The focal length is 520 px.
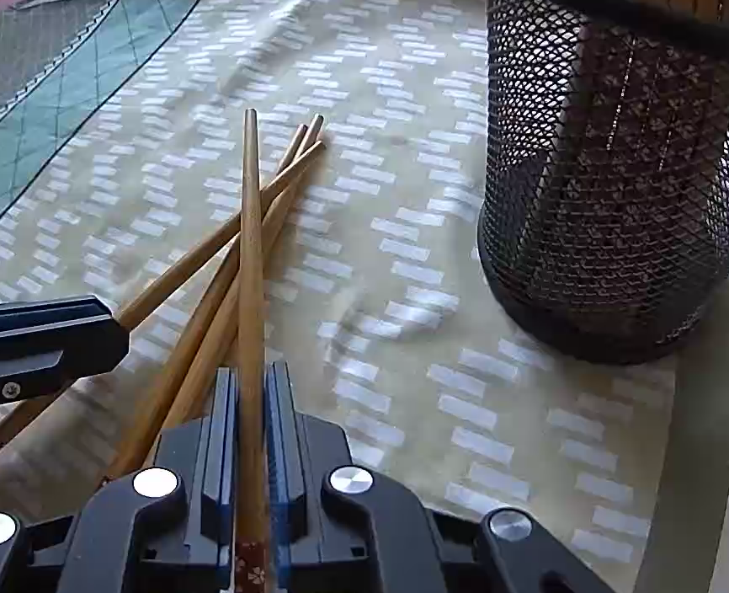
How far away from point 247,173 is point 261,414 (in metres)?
0.09

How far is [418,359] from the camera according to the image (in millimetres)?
140

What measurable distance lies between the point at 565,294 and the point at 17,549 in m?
0.13

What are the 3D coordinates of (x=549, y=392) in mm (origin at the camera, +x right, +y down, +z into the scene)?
(50, 26, 131)

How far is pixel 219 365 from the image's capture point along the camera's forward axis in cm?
14.1

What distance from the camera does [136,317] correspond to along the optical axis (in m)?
0.15

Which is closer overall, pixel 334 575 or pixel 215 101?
pixel 334 575

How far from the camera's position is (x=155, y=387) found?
0.438ft

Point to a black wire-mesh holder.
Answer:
(647, 146)

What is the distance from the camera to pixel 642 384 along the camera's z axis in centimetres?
12.7

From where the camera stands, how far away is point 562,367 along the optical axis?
0.440ft

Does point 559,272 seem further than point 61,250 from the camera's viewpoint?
No

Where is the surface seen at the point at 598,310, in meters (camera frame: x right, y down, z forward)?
(0.060, 0.004, 0.121)

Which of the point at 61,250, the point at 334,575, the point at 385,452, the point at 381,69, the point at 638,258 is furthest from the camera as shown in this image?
the point at 381,69

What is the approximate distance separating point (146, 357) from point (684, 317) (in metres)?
0.16

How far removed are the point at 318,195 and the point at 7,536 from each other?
0.15 m

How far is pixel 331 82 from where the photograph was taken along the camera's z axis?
21.8 cm

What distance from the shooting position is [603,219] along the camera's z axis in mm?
100
